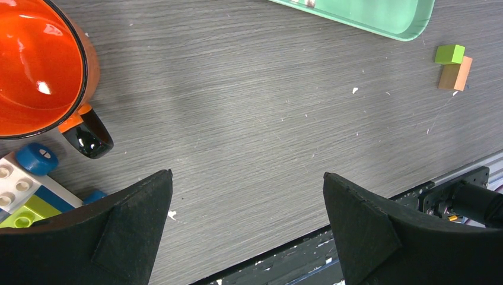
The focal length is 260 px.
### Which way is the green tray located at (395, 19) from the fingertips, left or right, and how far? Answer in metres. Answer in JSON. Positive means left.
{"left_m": -0.196}

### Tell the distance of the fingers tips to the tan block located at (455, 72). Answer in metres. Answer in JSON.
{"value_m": 0.418}

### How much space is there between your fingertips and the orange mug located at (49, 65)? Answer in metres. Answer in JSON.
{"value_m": 0.189}

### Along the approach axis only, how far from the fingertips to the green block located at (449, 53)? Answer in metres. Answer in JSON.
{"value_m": 0.262}

